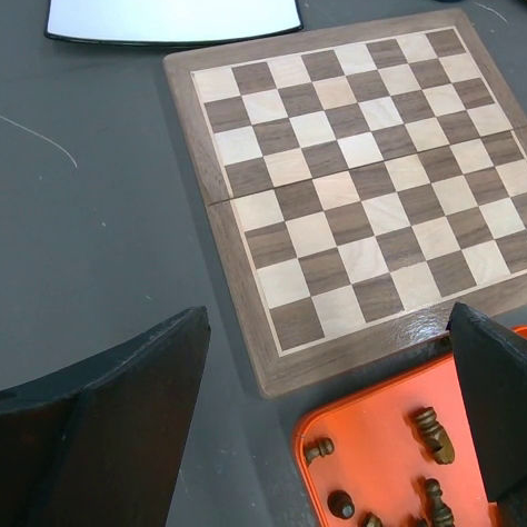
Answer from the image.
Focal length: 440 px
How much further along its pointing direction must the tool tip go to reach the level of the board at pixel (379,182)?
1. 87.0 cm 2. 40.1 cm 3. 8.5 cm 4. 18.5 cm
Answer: 4.
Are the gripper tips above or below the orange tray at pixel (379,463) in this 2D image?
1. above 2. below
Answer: 1.
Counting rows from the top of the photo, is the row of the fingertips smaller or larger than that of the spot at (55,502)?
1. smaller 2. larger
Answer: 1.
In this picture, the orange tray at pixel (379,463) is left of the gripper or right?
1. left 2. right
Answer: 2.
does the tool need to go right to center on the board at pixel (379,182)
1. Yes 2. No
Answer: 1.
